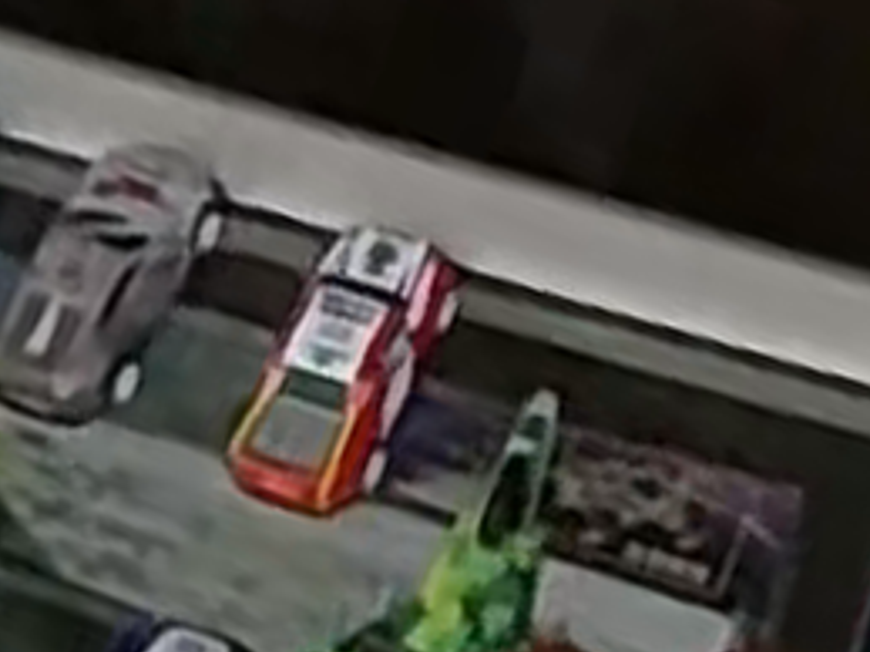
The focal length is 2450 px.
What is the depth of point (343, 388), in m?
0.49
